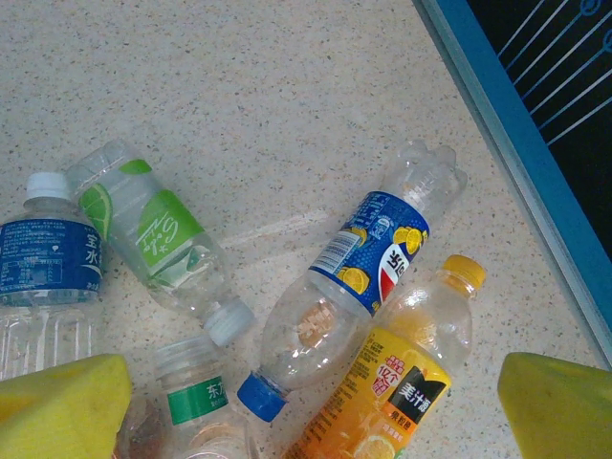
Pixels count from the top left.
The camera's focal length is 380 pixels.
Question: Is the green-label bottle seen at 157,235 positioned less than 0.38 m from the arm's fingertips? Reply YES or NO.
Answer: YES

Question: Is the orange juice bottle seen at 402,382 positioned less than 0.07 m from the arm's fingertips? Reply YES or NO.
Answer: NO

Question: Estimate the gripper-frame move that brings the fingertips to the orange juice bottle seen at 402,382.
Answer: right: 0.056 m, down: 0.110 m, forward: 0.096 m

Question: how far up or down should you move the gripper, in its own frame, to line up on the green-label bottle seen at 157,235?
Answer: down: 0.036 m

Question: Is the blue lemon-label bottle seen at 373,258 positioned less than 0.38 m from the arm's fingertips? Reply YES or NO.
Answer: YES

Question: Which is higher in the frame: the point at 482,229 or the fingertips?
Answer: the point at 482,229

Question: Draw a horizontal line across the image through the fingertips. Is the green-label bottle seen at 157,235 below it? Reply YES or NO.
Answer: NO

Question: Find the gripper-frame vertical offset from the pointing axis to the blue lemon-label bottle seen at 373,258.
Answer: down: 0.054 m

